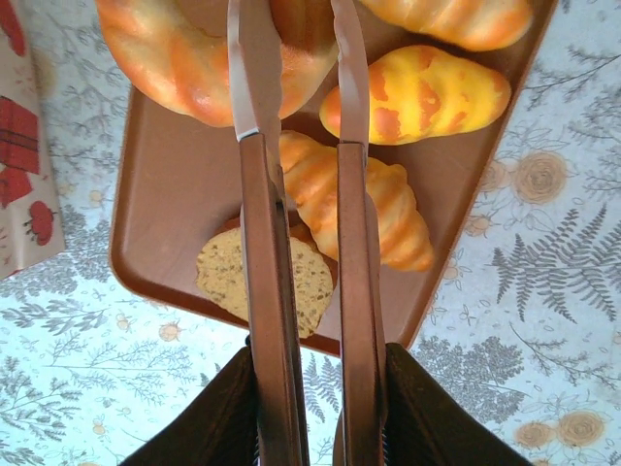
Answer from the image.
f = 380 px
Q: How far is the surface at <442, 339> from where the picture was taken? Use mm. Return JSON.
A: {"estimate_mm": 328}
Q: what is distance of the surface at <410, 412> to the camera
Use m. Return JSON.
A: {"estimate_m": 0.064}
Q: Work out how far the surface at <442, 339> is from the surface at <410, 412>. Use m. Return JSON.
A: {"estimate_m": 0.288}
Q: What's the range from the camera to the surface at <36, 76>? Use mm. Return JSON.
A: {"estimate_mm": 295}
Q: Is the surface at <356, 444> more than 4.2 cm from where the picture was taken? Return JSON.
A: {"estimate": true}
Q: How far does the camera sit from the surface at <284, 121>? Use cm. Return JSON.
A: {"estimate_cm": 28.4}
